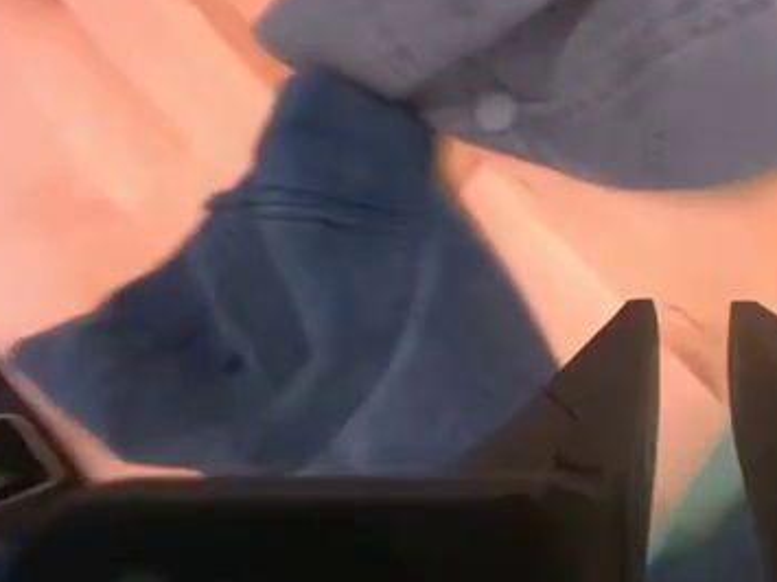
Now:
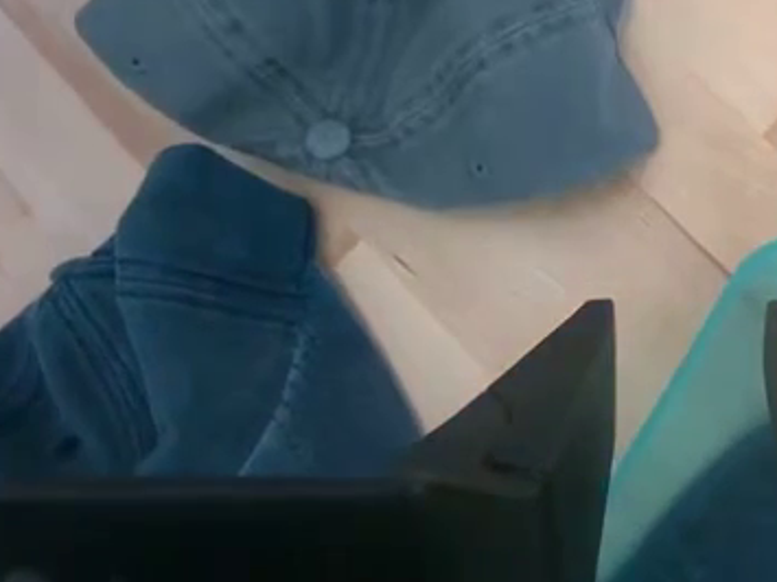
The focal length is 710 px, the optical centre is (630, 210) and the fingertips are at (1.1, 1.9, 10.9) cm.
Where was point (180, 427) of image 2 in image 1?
[329, 339]
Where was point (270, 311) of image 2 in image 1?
[395, 229]
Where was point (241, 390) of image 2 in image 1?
[379, 305]
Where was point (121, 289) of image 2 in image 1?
[261, 214]
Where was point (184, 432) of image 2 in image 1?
[333, 343]
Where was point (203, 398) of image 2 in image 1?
[347, 312]
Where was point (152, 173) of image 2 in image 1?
[280, 99]
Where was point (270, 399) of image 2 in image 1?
[404, 312]
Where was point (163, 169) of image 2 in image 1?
[291, 96]
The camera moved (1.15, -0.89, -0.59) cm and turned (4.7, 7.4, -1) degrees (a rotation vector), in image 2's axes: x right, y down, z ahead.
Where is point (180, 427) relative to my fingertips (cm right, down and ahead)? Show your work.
Same point in image 1: (329, 339)
Lens distortion: small, but the point shifts too little to triangulate reliably
Depth ~ 22.6 cm
Right of the camera ~ -14.5 cm
Down from the camera ~ 7.0 cm
From the fingertips = (right, down, depth) - fingertips = (-14.5, 7.0, 22.6) - (1.1, 1.9, 10.9) = (-15.6, 5.1, 11.7) cm
If I closed now, would that point be between the fingertips? no
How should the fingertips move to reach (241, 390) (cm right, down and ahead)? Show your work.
Same point in image 1: (379, 305)
Lens distortion: small, but the point shifts too little to triangulate reliably
Depth ~ 24.0 cm
Right of the camera ~ -13.3 cm
Down from the camera ~ 6.1 cm
From the fingertips = (right, down, depth) - fingertips = (-13.3, 6.1, 24.0) - (1.1, 1.9, 10.9) = (-14.4, 4.2, 13.1) cm
If I closed now, would that point be between the fingertips? no
